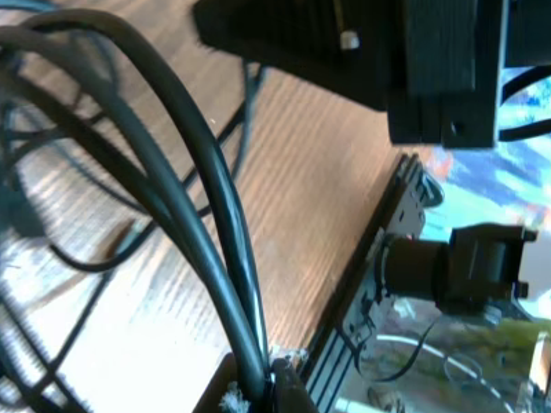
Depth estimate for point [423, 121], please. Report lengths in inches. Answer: 4.9 inches
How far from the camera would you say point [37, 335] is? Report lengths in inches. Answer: 9.5 inches
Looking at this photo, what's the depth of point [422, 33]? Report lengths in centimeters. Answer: 11.1 centimeters
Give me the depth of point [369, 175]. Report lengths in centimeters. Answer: 50.7 centimeters
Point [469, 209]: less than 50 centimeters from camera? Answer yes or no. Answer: no
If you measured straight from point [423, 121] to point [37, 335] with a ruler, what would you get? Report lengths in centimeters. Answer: 22.9 centimeters
